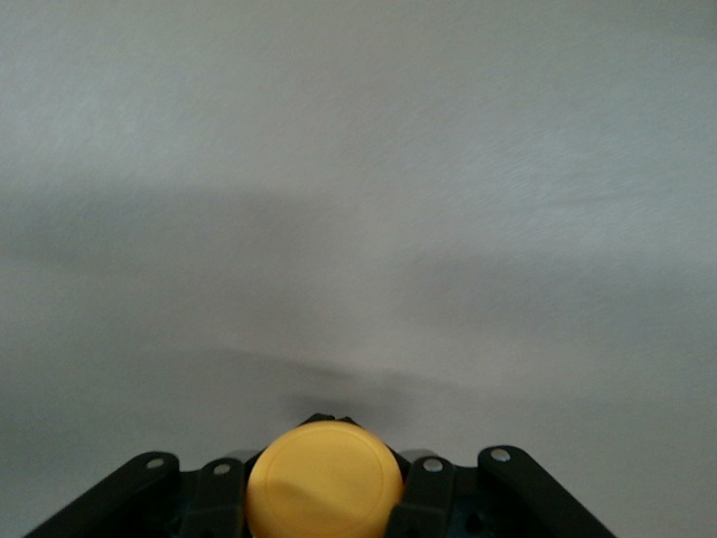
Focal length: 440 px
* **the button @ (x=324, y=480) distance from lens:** 107 millimeters
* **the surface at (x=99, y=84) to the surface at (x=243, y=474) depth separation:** 56 millimeters
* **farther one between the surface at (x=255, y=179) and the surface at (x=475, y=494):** the surface at (x=255, y=179)
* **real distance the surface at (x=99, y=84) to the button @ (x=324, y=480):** 171 millimeters
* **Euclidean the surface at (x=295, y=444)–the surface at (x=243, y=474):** 16 millimeters
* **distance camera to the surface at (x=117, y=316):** 186 millimeters
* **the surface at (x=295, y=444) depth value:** 114 millimeters
